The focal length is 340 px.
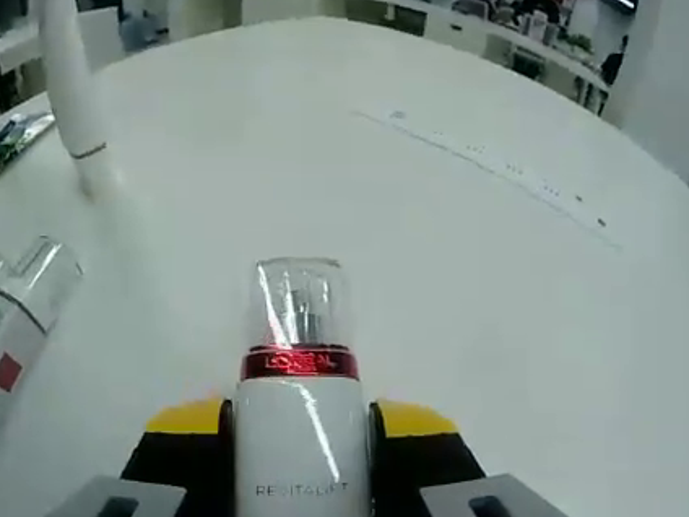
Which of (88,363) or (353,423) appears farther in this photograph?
(88,363)

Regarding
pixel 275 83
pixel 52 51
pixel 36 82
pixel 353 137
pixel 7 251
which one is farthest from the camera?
pixel 36 82

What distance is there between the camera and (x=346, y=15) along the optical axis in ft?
7.277

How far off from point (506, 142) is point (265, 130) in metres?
0.261

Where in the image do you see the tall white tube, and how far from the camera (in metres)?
(72, 51), 0.118 metres

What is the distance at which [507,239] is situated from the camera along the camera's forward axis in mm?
225

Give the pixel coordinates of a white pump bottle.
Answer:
(299,498)

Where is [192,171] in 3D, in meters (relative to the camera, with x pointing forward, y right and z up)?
(0.224, -0.108, 0.063)

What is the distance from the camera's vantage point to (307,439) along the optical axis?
0.086 meters

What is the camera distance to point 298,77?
14.95 inches

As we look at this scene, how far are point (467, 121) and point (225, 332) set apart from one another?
0.351 m

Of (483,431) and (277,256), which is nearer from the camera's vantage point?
(483,431)

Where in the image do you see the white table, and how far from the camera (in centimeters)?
(459,262), 20.2 centimeters

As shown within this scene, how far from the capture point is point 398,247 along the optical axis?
0.201 m

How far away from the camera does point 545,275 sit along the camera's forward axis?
0.681ft

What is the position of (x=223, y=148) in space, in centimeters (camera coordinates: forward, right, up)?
(24.8, -9.3, 8.7)

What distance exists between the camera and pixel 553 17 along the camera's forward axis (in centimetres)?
245.0

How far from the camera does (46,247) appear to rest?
127 millimetres

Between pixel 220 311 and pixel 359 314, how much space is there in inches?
2.65

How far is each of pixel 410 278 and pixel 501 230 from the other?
0.312 ft
